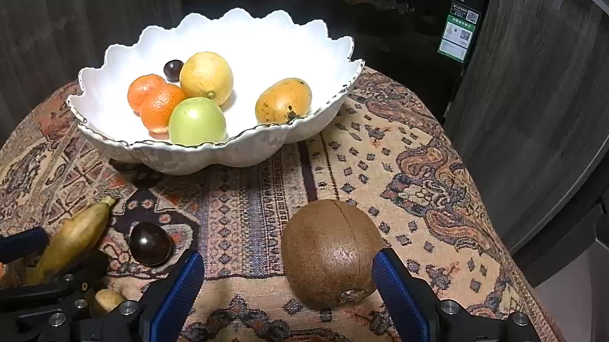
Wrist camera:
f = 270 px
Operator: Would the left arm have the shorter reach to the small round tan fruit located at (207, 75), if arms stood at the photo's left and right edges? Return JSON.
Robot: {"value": "yes"}
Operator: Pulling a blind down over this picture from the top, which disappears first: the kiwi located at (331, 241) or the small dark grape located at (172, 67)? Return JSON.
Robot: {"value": "the small dark grape"}
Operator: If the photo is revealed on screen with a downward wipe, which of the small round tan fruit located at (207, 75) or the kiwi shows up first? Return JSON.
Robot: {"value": "the small round tan fruit"}
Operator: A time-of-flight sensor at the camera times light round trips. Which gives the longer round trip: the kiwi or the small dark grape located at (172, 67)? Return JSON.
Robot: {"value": "the small dark grape"}
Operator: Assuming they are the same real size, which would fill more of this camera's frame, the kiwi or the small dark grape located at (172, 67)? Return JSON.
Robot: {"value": "the kiwi"}
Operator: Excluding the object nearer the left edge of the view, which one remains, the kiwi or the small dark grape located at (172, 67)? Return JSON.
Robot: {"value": "the kiwi"}
